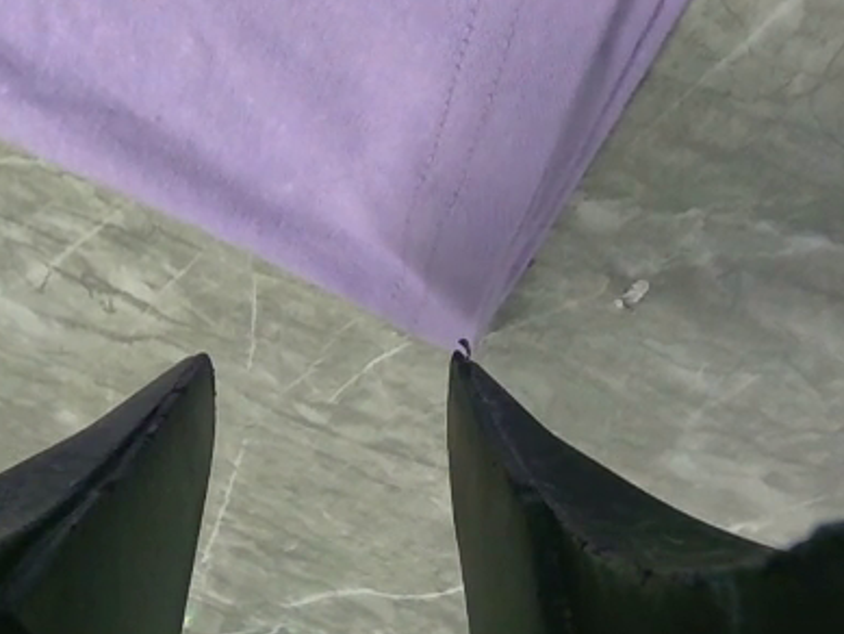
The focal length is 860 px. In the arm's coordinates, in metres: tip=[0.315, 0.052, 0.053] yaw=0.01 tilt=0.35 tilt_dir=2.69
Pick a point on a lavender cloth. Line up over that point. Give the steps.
Lavender cloth: at (337, 9)
Going straight down, the gripper lands at: (392, 242)
Error right in the picture ≈ -0.012 m
Error up in the picture ≈ 0.049 m
Picture right, in the arm's axes = (cos(yaw), sin(yaw)) = (cos(0.01), sin(0.01)) = (1.000, 0.010)
Picture up, in the arm's axes = (-sin(yaw), cos(yaw)) = (-0.010, 1.000)
Move = error right × picture right + error up × picture up = -0.012 × (1.000, 0.010) + 0.049 × (-0.010, 1.000) = (-0.012, 0.049) m
Goal = tip + move = (0.315, 0.052) + (-0.012, 0.049) = (0.303, 0.101) m
Length of the move = √((-0.012)² + 0.049²) = 0.050 m
Lined up before the move (within 0.02 m)? 0.050 ≥ 0.02, so no
